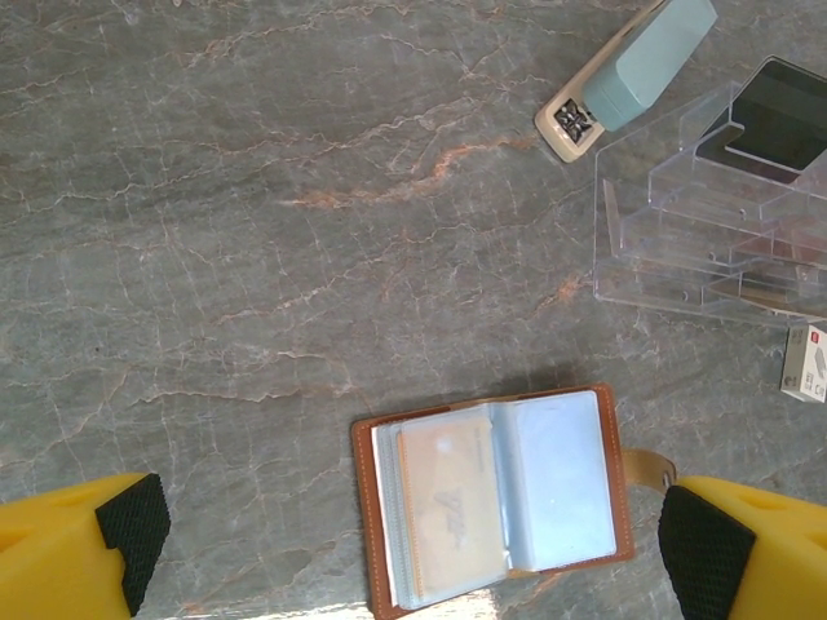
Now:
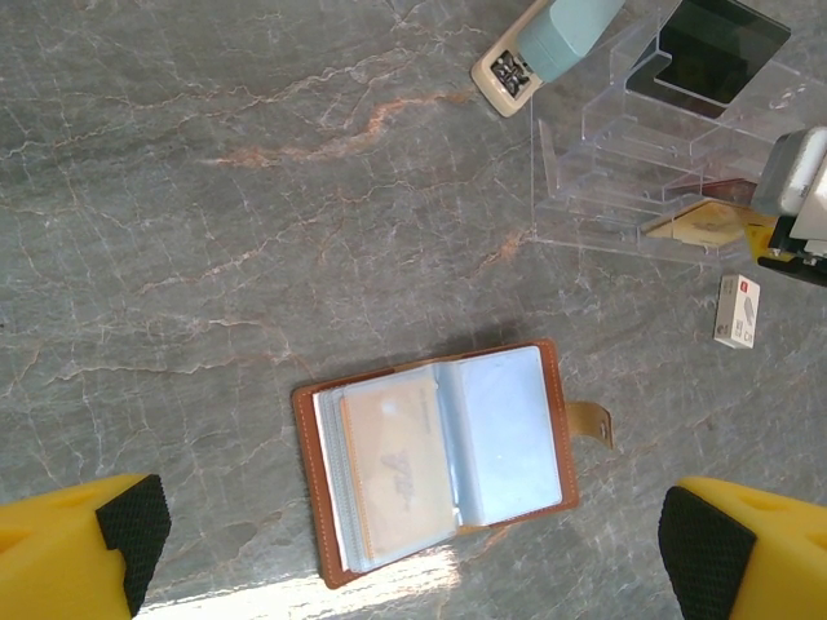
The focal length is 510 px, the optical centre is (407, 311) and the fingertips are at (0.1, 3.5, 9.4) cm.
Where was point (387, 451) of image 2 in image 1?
[440, 488]
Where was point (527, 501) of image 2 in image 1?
[580, 550]
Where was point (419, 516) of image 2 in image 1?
[469, 556]
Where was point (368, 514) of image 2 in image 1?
[420, 551]
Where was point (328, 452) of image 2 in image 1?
[383, 486]
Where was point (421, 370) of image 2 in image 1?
[477, 409]
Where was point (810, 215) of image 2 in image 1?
out of view
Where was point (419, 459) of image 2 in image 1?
[471, 498]
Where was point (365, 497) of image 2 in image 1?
[417, 533]
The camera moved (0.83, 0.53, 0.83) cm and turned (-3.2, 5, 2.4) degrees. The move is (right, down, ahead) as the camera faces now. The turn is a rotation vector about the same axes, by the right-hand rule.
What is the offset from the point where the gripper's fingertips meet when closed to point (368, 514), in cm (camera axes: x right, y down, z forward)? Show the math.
In image 1: (420, 551)
Lens distortion: small
Without the rotation = (420, 551) rotated by (3.2, -5, -2.4) degrees = (385, 517)
Parallax in x = 385 − 368 = 17 px
Pixels from centre = 385 − 407 = -22 px
Depth = (focal length × move right − pixels from centre × move ahead) ÷ parallax = (510 × 0.83 − (-22) × 0.83) ÷ 17 = (423.3 − (-18.26)) ÷ 17 = 441.56 ÷ 17 = 26.0 cm
Right of the camera = (x − centre x) × depth ÷ focal length = (368 − 407) × 26.0 ÷ 510 = -2.0 cm
Down from the camera = (y − centre y) × depth ÷ focal length = (514 − 311) × 26.0 ÷ 510 = 10.3 cm
From the fingertips = (right, down, depth) − fingertips = (-2.0, 10.3, 26.0) − (0.1, 3.5, 9.4) = (-2.1, 6.8, 16.6) cm
Between the fingers? no
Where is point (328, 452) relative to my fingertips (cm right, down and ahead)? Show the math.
In image 1: (383, 486)
Lens distortion: small
Without the rotation = (383, 486) rotated by (3.2, -5, -2.4) degrees = (346, 458)
Parallax in x = 346 − 328 = 18 px
Pixels from centre = 346 − 407 = -61 px
Depth = (focal length × move right − pixels from centre × move ahead) ÷ parallax = (510 × 0.83 − (-61) × 0.83) ÷ 18 = (423.3 − (-50.63)) ÷ 18 = 473.93 ÷ 18 = 26.3 cm
Right of the camera = (x − centre x) × depth ÷ focal length = (328 − 407) × 26.3 ÷ 510 = -4.1 cm
Down from the camera = (y − centre y) × depth ÷ focal length = (452 − 311) × 26.3 ÷ 510 = 7.3 cm
From the fingertips = (right, down, depth) − fingertips = (-4.1, 7.3, 26.3) − (0.1, 3.5, 9.4) = (-4.2, 3.8, 16.9) cm
Between the fingers? no
